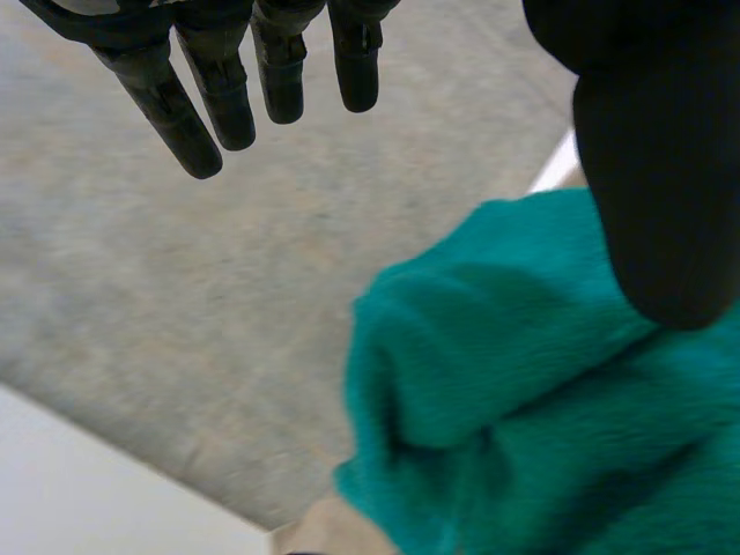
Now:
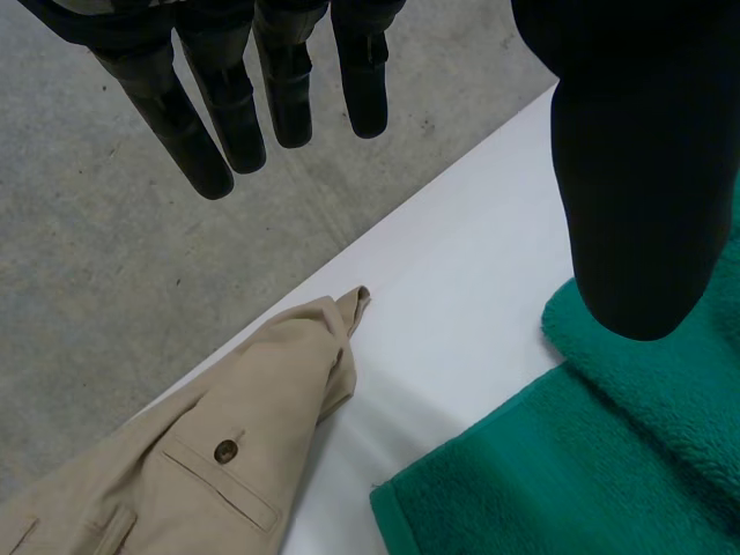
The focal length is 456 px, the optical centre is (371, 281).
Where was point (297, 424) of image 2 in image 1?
out of view
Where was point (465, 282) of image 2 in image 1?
out of view
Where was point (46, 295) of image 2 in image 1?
[280, 248]
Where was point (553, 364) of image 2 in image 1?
out of view
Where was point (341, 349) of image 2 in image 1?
out of view
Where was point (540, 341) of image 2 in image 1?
out of view
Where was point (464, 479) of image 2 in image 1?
out of view
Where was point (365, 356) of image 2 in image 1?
out of view
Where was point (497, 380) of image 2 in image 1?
out of view
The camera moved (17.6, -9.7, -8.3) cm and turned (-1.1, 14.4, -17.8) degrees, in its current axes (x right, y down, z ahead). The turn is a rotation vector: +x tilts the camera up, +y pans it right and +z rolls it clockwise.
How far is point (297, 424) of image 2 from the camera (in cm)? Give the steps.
In image 1: out of view, so can't triangulate
Depth ≈ 29.4 cm
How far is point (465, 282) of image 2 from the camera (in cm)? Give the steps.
In image 1: out of view, so can't triangulate
Depth ≈ 39.8 cm
